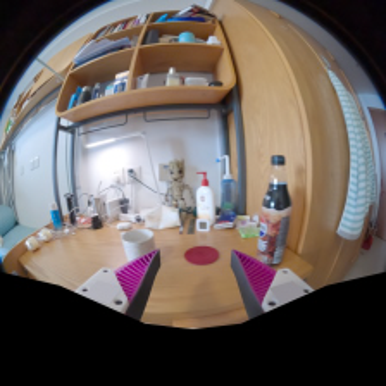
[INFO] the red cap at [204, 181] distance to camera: 55 cm
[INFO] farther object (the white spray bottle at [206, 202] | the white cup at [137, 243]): the white spray bottle
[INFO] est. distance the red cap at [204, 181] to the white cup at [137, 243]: 34 cm
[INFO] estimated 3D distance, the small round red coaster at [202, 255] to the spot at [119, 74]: 75 cm
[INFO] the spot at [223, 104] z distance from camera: 63 cm
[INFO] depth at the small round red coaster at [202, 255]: 36 cm
